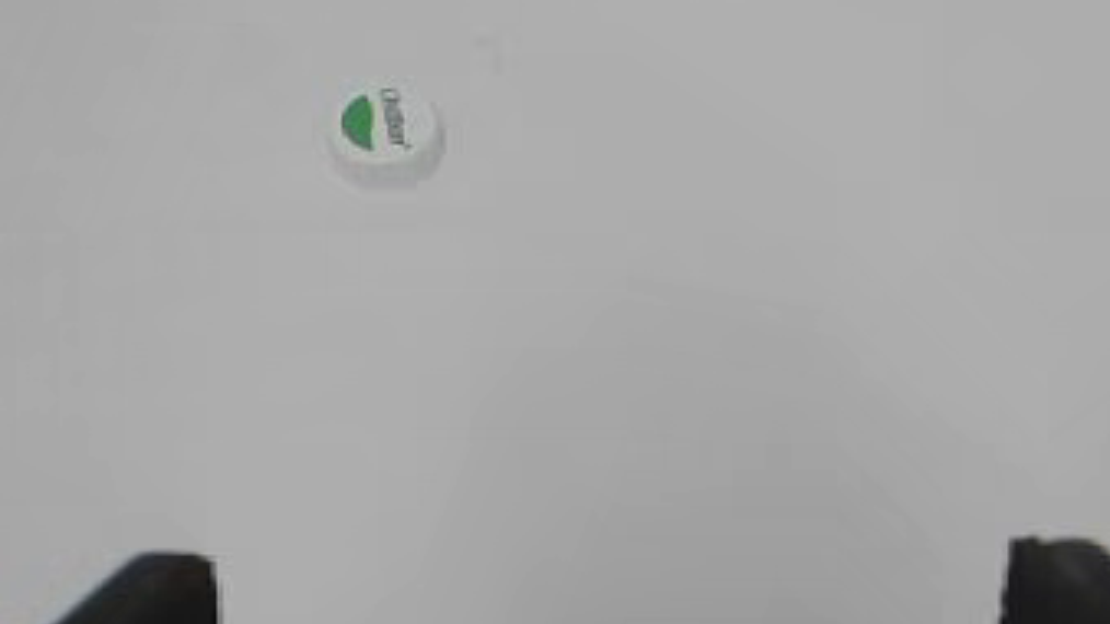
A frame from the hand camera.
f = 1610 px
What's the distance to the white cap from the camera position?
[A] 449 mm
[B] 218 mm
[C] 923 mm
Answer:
A
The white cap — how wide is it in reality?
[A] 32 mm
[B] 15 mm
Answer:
A
